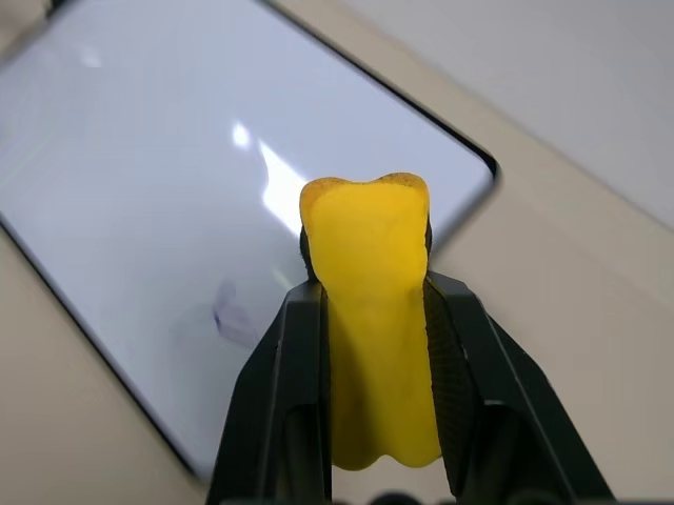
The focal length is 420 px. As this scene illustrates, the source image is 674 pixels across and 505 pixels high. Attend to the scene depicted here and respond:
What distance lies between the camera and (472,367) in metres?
0.065

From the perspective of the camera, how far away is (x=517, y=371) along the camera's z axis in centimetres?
6.5

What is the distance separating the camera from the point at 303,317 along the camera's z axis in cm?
7.8

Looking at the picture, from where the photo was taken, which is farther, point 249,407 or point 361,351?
point 361,351

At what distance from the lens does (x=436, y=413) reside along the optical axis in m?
0.085

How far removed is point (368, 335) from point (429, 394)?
1.8cm

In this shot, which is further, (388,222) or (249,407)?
(388,222)

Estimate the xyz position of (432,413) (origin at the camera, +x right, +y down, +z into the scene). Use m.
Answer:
(0.021, 0.034, 0.087)

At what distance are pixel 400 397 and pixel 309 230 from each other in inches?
1.64

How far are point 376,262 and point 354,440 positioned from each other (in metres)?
0.038

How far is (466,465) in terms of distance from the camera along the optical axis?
6.9cm

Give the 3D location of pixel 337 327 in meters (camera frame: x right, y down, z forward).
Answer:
(0.001, 0.016, 0.090)

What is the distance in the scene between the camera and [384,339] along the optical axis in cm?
8.9

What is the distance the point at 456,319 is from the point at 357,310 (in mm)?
23

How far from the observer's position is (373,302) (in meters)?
0.090

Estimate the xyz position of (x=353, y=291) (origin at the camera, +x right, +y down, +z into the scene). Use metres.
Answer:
(0.005, 0.009, 0.091)

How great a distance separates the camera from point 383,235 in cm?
9.4

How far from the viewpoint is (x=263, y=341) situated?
0.245ft

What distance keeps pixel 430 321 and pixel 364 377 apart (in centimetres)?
1.8

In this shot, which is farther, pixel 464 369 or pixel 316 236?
pixel 316 236

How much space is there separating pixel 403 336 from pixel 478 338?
23 mm
